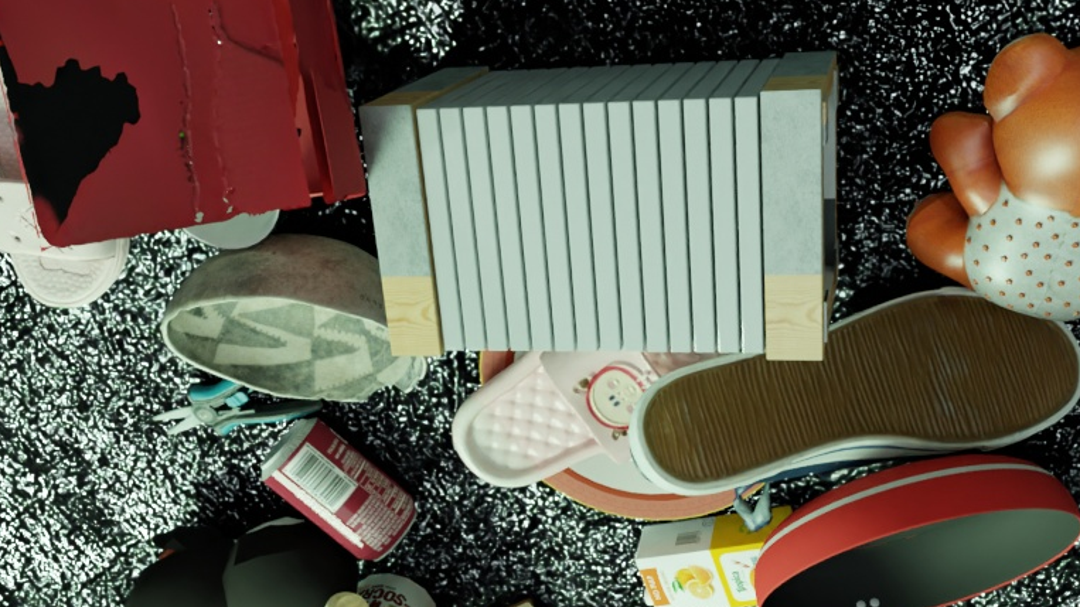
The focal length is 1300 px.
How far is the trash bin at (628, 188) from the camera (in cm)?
75.8
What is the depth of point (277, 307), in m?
0.844
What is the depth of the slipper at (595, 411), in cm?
87.9
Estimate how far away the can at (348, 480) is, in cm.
99.9
